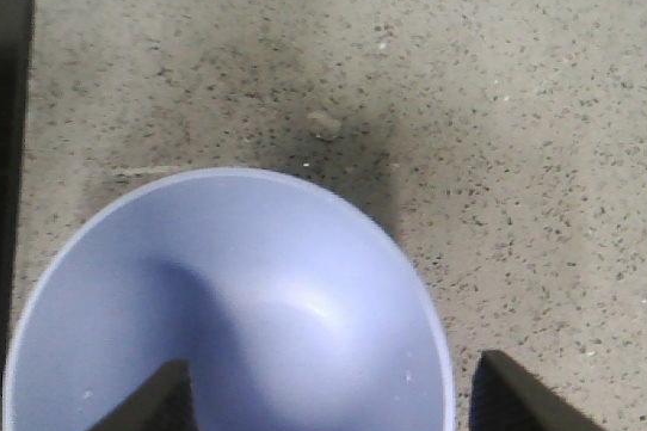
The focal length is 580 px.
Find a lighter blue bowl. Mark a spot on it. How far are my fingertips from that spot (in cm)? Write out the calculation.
Where the fingertips would meet: pixel (341, 398), depth ~ 11.7 cm
Lighter blue bowl: pixel (246, 272), depth ~ 25.3 cm
Forward = object depth - fingertip depth = 25.3 - 11.7 = 13.6 cm
Right of the fingertips ~ -4.0 cm
Down from the fingertips ~ -1.7 cm
Distance = sqrt(forward**2 + right**2 + down**2) = sqrt(13.6**2 + (-4.0)**2 + (-1.7)**2) = 14.3 cm
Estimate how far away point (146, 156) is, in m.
0.287
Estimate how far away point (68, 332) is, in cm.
22.1
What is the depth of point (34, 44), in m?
0.308
